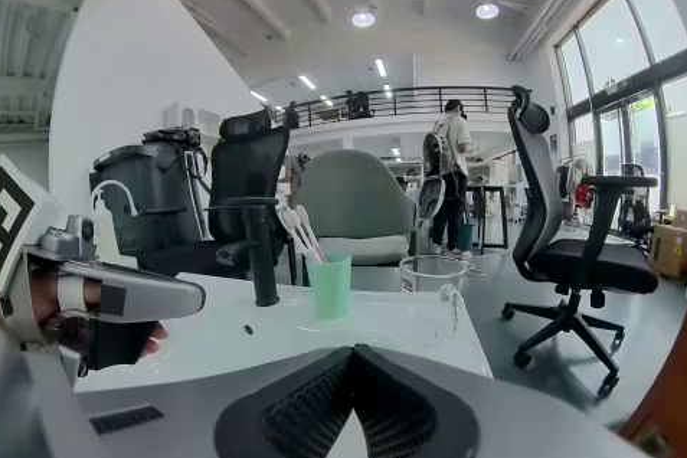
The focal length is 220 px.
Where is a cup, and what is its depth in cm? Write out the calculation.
Pixel: (327, 288)
Edge pixels: (311, 287), (349, 287)
Span in pixels = 349 − 311 = 38 px
Actual span ≈ 5.6 cm
Distance from the camera = focal length × actual span / span in pixels = 220 × 5.6 / 38 = 32.4 cm
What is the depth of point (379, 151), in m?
5.590
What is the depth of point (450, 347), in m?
0.243
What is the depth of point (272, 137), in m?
1.003
